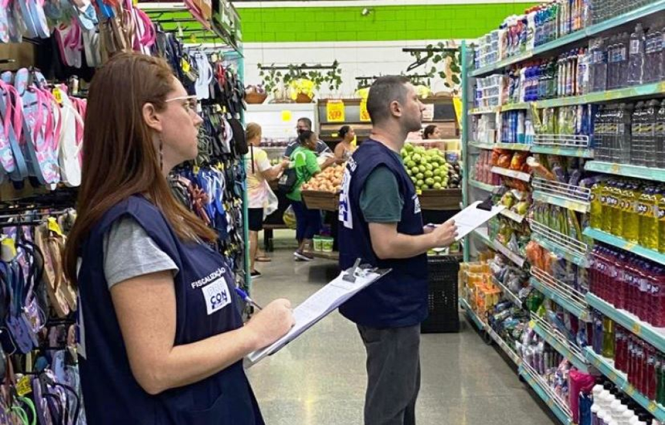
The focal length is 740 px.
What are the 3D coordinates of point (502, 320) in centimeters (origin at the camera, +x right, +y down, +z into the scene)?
(123, 78, 537)

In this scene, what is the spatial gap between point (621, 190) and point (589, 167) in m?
0.30

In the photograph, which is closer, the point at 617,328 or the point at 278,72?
the point at 617,328

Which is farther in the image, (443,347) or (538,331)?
(443,347)

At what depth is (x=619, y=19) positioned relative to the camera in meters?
3.15

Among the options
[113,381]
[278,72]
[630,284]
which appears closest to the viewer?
[113,381]

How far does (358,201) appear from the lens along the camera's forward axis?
3.03 m

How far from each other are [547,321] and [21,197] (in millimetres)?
3085

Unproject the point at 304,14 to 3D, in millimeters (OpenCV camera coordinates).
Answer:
(-610, -4273, 15992)

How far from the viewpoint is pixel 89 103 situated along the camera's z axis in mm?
1516

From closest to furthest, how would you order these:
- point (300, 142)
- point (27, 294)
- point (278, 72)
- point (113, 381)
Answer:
point (113, 381) → point (27, 294) → point (300, 142) → point (278, 72)

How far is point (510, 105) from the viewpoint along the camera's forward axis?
5.10 metres

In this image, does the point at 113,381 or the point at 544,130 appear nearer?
the point at 113,381

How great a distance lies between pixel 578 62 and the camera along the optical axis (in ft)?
12.4

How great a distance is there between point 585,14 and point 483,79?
241 centimetres

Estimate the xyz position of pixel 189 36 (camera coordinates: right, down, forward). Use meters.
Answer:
(-1.26, -1.56, 6.53)

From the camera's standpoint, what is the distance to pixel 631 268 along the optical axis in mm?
3092

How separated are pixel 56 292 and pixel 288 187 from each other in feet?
24.2

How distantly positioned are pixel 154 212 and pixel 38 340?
110 centimetres

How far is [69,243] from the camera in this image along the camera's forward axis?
1529 mm

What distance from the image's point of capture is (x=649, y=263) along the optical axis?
9.99 feet

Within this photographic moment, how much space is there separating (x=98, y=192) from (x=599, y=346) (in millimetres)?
2757

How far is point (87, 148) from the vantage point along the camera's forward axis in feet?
4.95
